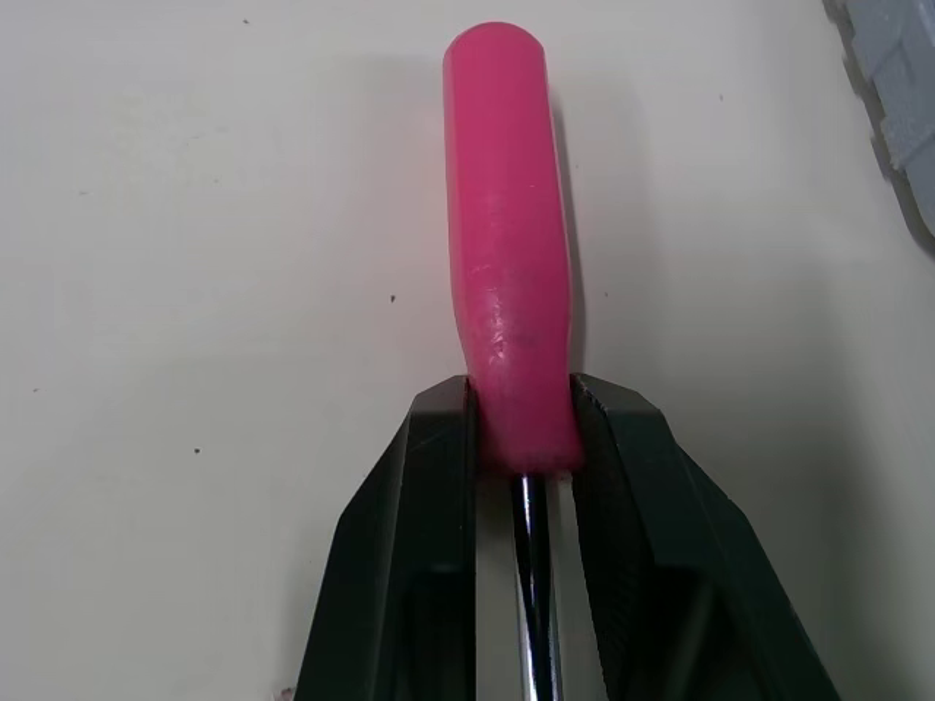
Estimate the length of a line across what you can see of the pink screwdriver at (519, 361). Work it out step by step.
Actual size ≈ 1.6 cm
Opposite edges: (467, 365), (567, 358)
Size in the image = √((567 - 467)² + (365 - 358)²) = 100 px
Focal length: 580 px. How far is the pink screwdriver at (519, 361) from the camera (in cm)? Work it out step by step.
Depth = focal length · actual size / size in the image = 580 · 1.6 / 100 = 9.3 cm
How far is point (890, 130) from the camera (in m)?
0.123
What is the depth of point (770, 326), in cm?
11.2
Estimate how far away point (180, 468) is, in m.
0.097
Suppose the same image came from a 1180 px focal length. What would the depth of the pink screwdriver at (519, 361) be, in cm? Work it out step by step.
Depth = focal length · actual size / size in the image = 1180 · 1.6 / 100 = 18.9 cm
